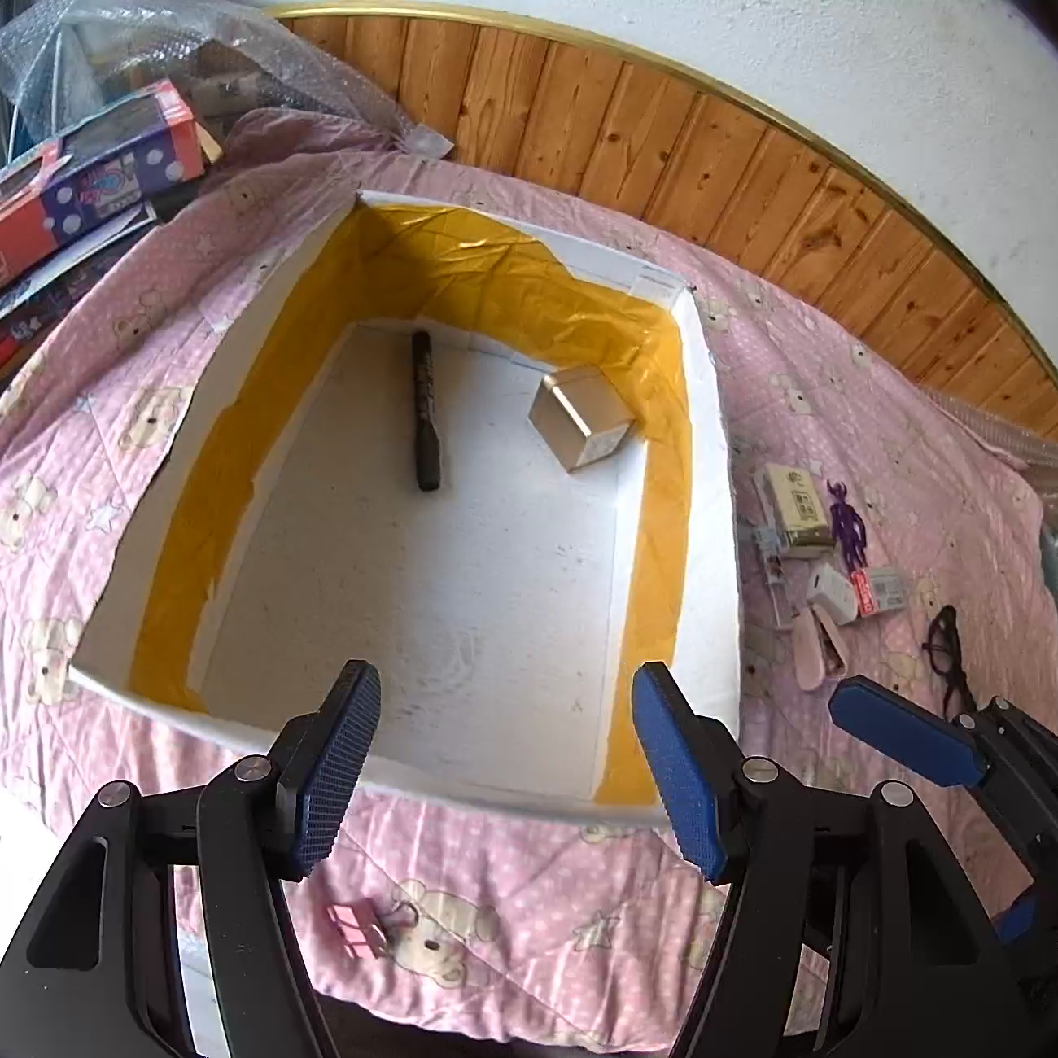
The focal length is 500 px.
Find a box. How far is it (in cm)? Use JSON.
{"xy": [578, 413], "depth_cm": 30.0}
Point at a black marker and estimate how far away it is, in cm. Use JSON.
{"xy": [424, 383], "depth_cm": 32.4}
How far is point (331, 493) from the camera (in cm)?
28.9
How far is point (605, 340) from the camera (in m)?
0.333
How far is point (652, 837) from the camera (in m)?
0.239
